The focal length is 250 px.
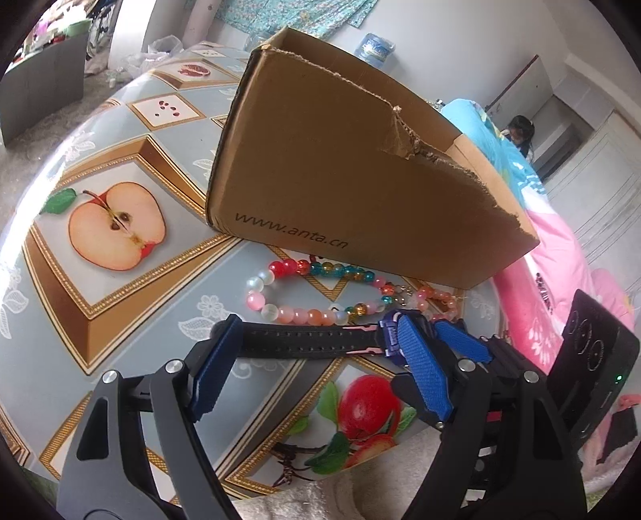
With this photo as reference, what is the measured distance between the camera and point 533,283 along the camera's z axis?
38.1cm

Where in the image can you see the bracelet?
[312,292]

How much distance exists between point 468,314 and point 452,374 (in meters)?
0.218

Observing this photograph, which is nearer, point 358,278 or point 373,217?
point 373,217

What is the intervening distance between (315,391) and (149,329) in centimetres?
9.6

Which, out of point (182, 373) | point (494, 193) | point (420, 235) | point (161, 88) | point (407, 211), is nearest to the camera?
point (182, 373)

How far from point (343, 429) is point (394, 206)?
0.135m

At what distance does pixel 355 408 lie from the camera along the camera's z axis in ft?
0.417

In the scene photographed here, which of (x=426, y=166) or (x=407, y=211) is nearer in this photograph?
(x=426, y=166)

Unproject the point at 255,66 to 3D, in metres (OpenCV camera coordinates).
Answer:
(-0.024, -0.070, 0.069)

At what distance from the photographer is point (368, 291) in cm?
18.6

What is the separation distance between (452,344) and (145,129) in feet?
1.061

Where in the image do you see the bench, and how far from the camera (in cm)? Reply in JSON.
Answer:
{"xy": [119, 304], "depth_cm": 9.3}

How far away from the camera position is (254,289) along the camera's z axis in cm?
13.6

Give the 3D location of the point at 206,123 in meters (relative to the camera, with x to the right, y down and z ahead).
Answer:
(-0.112, -0.128, 0.197)

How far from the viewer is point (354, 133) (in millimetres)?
95

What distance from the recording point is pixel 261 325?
0.422ft

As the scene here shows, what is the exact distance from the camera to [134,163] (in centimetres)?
13.5

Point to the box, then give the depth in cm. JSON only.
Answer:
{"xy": [352, 184], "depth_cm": 12.1}

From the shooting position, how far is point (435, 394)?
2.71 inches
